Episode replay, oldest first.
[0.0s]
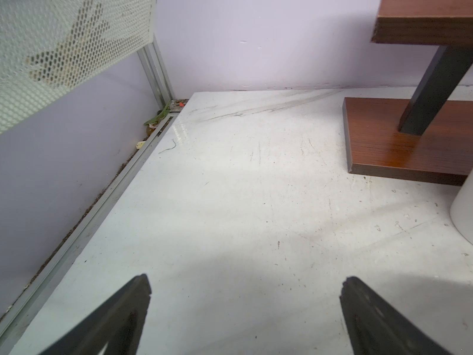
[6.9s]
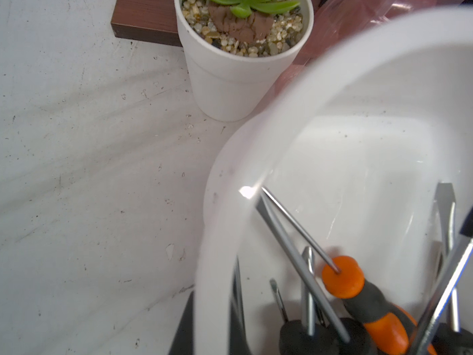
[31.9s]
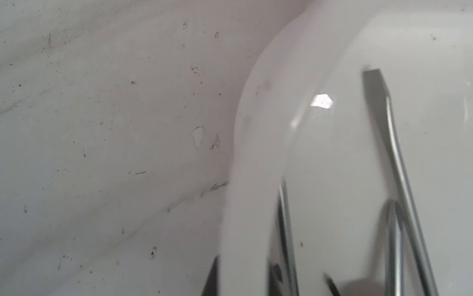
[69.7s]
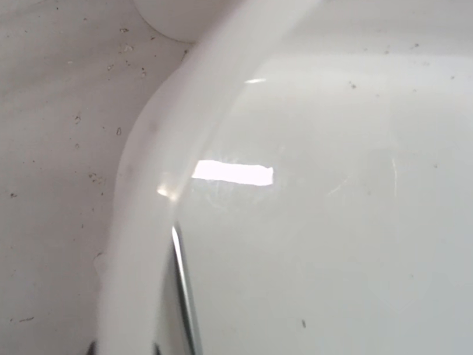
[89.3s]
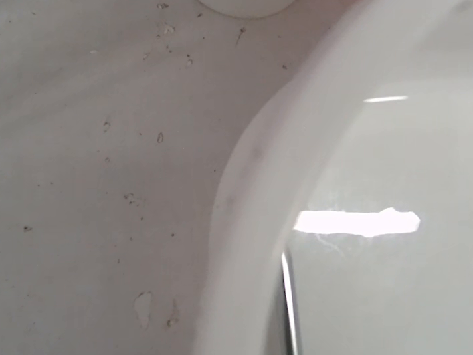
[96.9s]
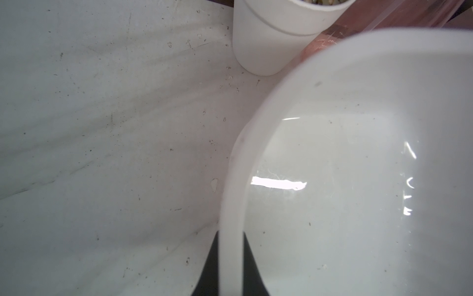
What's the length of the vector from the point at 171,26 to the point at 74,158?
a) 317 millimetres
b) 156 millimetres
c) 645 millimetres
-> b) 156 millimetres
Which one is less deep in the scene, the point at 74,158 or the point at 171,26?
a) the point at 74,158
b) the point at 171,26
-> a) the point at 74,158
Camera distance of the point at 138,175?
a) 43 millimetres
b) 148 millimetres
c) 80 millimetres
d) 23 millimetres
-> b) 148 millimetres
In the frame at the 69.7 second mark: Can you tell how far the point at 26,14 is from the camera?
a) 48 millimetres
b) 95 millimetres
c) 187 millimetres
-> c) 187 millimetres
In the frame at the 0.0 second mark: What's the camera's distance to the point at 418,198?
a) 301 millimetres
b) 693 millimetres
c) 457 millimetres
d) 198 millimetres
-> d) 198 millimetres
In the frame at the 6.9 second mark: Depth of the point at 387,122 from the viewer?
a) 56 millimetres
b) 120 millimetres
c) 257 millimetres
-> b) 120 millimetres
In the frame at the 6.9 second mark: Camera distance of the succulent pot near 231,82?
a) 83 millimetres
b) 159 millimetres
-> b) 159 millimetres
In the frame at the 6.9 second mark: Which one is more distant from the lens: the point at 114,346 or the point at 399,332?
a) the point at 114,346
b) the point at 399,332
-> a) the point at 114,346
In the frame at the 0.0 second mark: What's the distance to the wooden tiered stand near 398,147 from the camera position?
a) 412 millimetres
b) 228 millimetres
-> b) 228 millimetres
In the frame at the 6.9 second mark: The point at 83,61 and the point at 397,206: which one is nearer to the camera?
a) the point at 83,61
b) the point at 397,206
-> b) the point at 397,206
